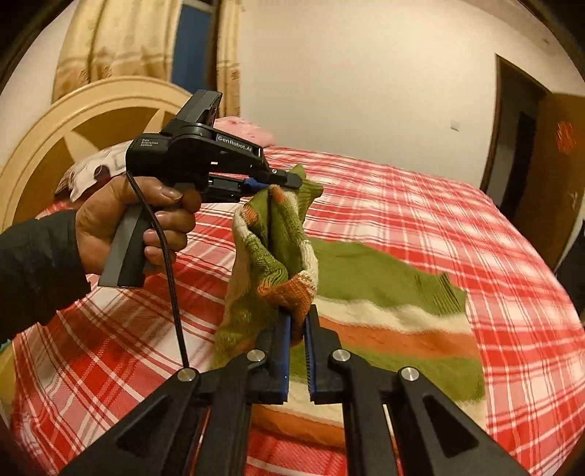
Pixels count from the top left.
[request] Let me know the depth of the red plaid bed seen at (475, 220).
[reply] Somewhere near 22.4 inches.
[request] Could you estimate how far the surface at (257, 389) is from the camera?
[reply] Around 2.5 inches.
[request] what is distance of the surface at (328, 62) to the camera
[reply] Somewhere near 55.8 inches.
[request] What depth does the camera see the surface at (249, 93) at?
[reply] Maybe 63.2 inches.
[request] I'd like the distance from the camera to the surface at (338, 312).
[reply] It's about 9.3 inches away.
[request] Estimate, in the real 3D scene, the distance from the surface at (249, 93) to the red plaid bed seen at (475, 220).
[reply] I'd say 76.8 inches.
